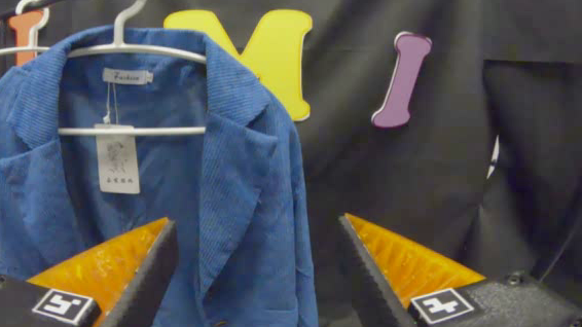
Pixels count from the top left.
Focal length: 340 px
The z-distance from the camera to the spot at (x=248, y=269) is 41.6 centimetres.
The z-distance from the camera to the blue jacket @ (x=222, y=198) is 34.9 centimetres.
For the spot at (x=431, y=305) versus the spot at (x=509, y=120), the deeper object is the spot at (x=509, y=120).
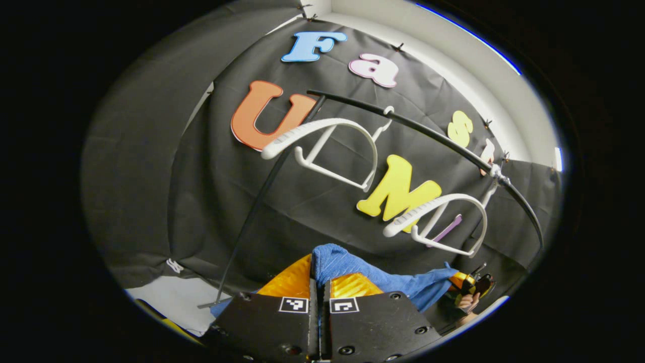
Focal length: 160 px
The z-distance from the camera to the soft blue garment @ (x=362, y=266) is 11.5 centimetres.
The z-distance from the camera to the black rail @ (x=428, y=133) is 20.9 centimetres.
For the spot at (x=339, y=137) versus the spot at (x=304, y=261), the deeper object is the spot at (x=339, y=137).
